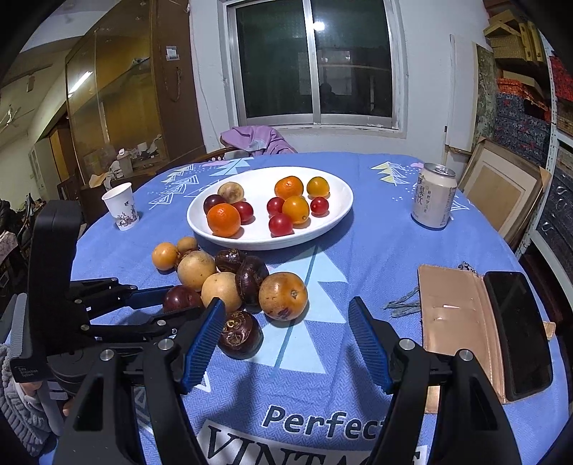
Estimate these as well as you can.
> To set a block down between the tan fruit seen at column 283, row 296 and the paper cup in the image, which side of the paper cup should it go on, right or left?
right
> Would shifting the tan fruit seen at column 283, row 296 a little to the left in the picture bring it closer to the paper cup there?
yes
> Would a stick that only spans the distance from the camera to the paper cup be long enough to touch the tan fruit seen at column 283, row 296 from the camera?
yes
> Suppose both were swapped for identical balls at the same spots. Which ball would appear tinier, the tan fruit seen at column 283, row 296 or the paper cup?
the paper cup
